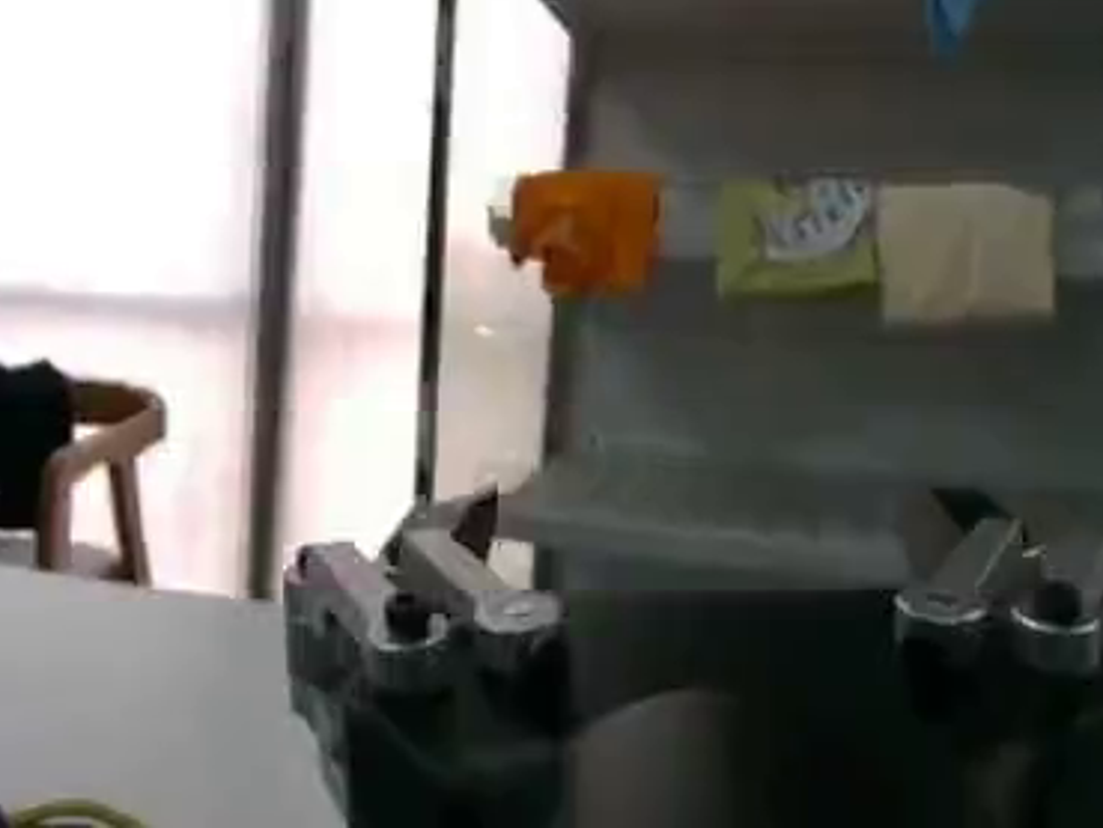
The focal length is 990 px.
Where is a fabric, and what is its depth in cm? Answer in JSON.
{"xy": [967, 236], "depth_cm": 111.2}
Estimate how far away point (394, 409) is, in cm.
191.9
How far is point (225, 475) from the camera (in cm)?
202.6
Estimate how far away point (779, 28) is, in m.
1.390
